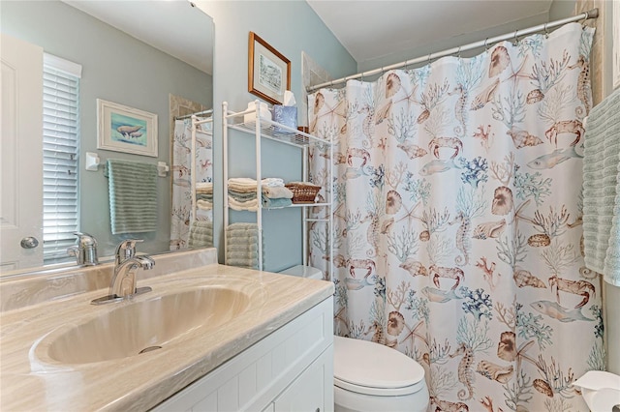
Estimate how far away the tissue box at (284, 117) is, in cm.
139.5
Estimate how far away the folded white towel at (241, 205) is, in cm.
120.7
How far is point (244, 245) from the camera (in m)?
1.171
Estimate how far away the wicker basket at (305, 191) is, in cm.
146.7
